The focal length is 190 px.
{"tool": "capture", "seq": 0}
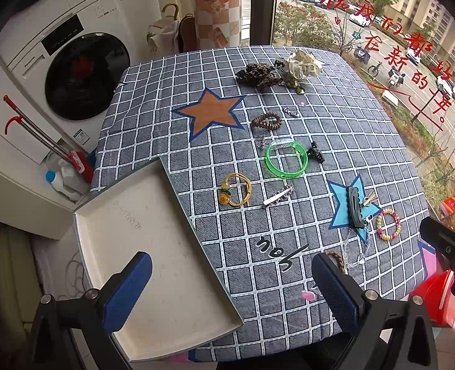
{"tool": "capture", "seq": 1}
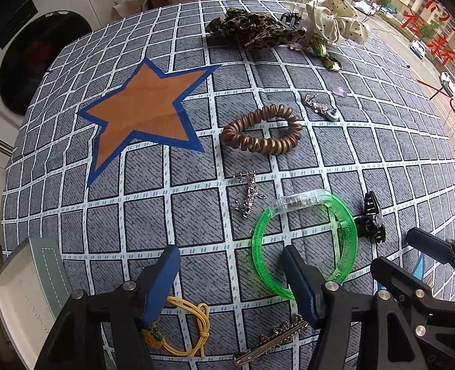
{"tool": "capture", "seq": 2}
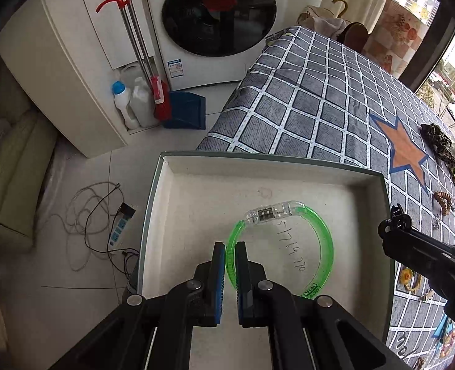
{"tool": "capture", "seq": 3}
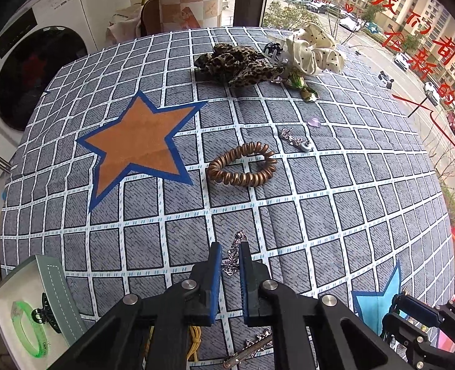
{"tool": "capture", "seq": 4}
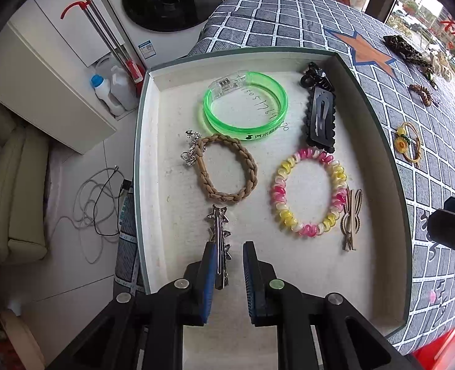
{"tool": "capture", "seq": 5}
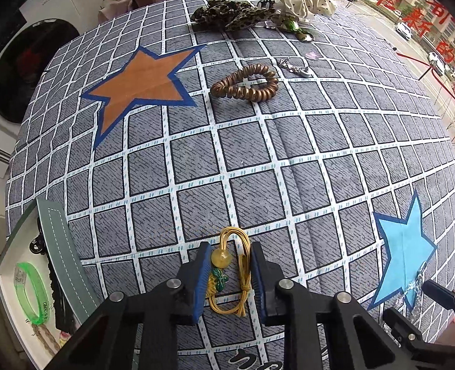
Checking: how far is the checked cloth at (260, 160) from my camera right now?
Roughly 14.3 centimetres.

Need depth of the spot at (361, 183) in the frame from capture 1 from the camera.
Roughly 13.4 centimetres.

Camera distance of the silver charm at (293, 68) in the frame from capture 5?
Roughly 16.9 centimetres.

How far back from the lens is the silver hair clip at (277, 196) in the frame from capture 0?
Roughly 29.7 centimetres.

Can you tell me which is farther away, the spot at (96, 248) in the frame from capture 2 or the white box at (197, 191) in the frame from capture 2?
The spot at (96, 248) in the frame from capture 2.

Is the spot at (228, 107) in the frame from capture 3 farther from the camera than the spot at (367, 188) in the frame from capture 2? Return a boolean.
True

